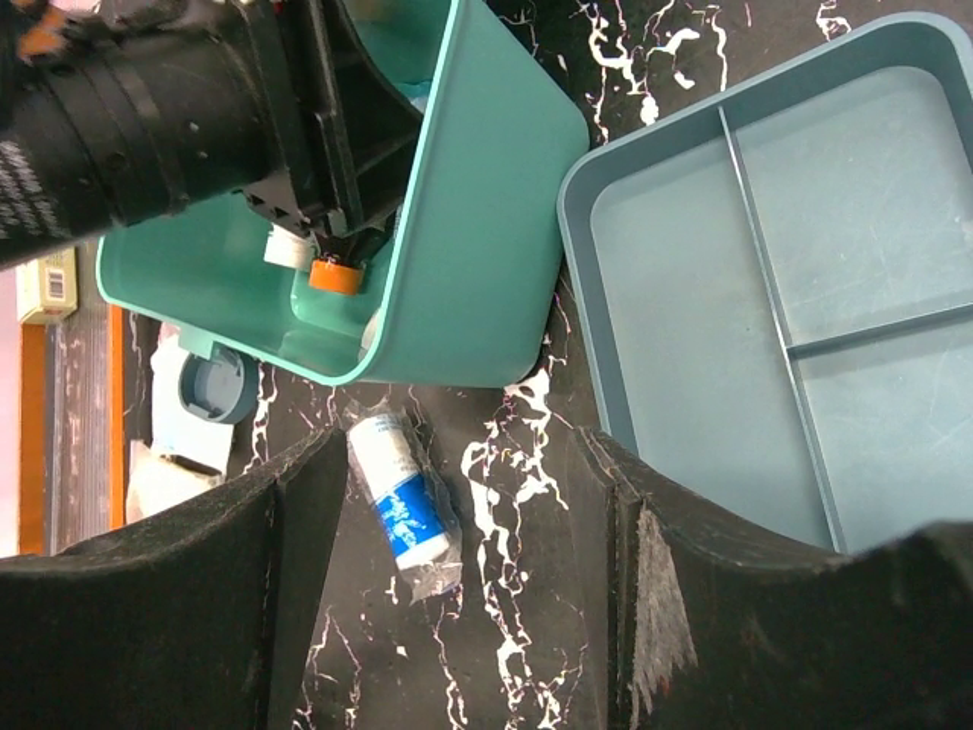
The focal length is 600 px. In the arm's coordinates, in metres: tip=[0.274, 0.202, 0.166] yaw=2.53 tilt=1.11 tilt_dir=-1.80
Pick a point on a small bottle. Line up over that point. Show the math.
Small bottle: pixel (393, 478)
Spot straight below the gripper: (656, 435)
Gap right in the image ≈ -0.133 m
Gap up in the image ≈ -0.024 m
Image right, in the arm's axes = (cos(yaw), sin(yaw)) = (cos(2.53), sin(2.53)) = (-0.819, 0.574)
Image up, in the arm's axes = (-sin(yaw), cos(yaw)) = (-0.574, -0.819)
Move = gap right × image right + gap up × image up = -0.133 × (-0.819, 0.574) + (-0.024) × (-0.574, -0.819) = (0.123, -0.057) m
Target = tip + move = (0.274, 0.202) + (0.123, -0.057) = (0.397, 0.145) m
Length of the move = √(0.123² + (-0.057)²) = 0.136 m
Lined up to begin with (within 0.02 m)? 0.136 ≥ 0.02, so no
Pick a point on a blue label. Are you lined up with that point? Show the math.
Blue label: pixel (406, 510)
Spot straight below the gripper: (656, 435)
Gap right in the image ≈ -0.126 m
Gap up in the image ≈ -0.040 m
Image right, in the arm's axes = (cos(yaw), sin(yaw)) = (cos(2.53), sin(2.53)) = (-0.819, 0.574)
Image up, in the arm's axes = (-sin(yaw), cos(yaw)) = (-0.574, -0.819)
Move = gap right × image right + gap up × image up = -0.126 × (-0.819, 0.574) + (-0.040) × (-0.574, -0.819) = (0.126, -0.040) m
Target = tip + move = (0.274, 0.202) + (0.126, -0.040) = (0.400, 0.162) m
Length of the move = √(0.126² + (-0.040)²) = 0.132 m
Lined up (within 0.02 m)? 0.132 ≥ 0.02, so no
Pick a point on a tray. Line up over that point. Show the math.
Tray: pixel (768, 244)
Spot straight below the gripper: (656, 435)
Gap right in the image ≈ 0.051 m
Gap up in the image ≈ 0.080 m
Image right, in the arm's axes = (cos(yaw), sin(yaw)) = (cos(2.53), sin(2.53)) = (-0.819, 0.574)
Image up, in the arm's axes = (-sin(yaw), cos(yaw)) = (-0.574, -0.819)
Move = gap right × image right + gap up × image up = 0.051 × (-0.819, 0.574) + 0.080 × (-0.574, -0.819) = (-0.088, -0.036) m
Target = tip + move = (0.274, 0.202) + (-0.088, -0.036) = (0.186, 0.166) m
Length of the move = √((-0.088)² + (-0.036)²) = 0.095 m
Lined up to begin with (within 0.02 m)? 0.095 ≥ 0.02, so no
